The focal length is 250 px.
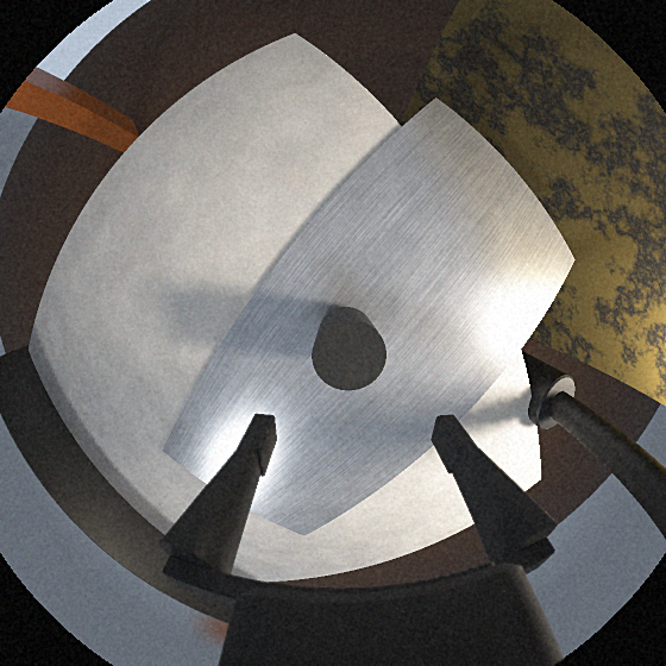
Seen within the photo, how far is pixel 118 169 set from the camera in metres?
0.20

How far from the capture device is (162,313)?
244 mm

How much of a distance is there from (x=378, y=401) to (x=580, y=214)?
0.53 m

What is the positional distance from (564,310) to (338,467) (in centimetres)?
67.9

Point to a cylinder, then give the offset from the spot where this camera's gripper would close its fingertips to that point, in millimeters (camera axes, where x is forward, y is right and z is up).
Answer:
(347, 350), offset (80, 1, 28)

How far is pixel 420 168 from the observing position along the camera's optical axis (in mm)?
202

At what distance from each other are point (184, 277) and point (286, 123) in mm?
201

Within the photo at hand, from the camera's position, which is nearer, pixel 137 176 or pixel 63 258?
pixel 137 176

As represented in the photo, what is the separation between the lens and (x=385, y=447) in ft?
0.91

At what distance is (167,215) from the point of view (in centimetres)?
21.7

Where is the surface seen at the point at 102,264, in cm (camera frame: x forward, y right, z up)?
(22.8, -31.7, 9.4)

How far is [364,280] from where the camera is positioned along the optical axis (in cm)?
23.1

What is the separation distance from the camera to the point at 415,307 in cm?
23.6

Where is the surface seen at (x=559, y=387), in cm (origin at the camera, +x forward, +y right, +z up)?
(23.7, 31.4, -7.5)

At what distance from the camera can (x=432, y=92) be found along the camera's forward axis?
0.38 m

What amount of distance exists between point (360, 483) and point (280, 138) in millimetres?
427
